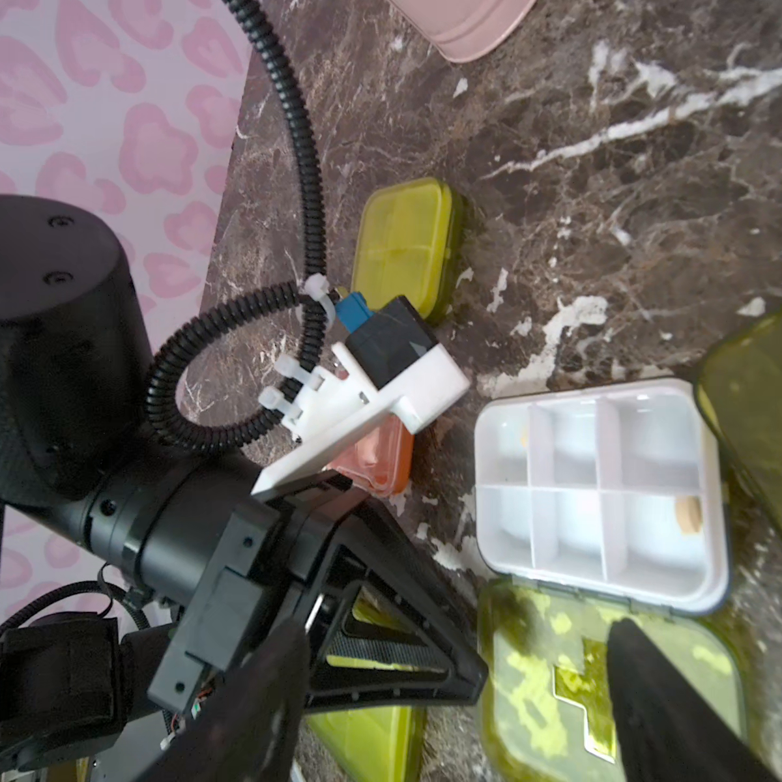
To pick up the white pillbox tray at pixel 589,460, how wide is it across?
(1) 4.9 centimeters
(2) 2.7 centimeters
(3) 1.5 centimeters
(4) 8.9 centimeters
4

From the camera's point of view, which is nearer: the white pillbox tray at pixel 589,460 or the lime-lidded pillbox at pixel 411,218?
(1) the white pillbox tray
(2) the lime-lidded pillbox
1

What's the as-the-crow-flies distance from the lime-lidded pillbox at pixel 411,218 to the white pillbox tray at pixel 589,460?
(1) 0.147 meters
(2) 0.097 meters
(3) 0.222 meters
1

